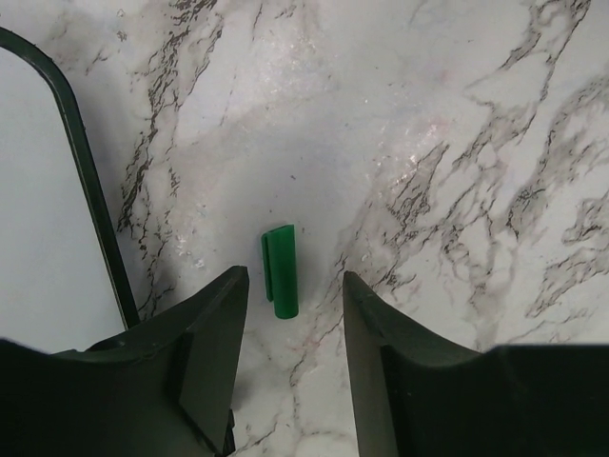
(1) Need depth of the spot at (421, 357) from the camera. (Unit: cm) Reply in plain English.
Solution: I'd estimate 6.6 cm.
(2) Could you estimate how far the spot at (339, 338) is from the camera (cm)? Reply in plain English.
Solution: 18.2 cm from the camera.
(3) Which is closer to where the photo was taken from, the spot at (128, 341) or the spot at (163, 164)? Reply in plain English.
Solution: That's the spot at (128, 341).
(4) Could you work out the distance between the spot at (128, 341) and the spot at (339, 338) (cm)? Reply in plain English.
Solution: Best guess: 12.2 cm.
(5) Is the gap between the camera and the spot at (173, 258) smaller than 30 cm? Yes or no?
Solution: Yes.
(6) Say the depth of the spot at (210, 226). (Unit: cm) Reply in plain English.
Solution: 16.4 cm from the camera.
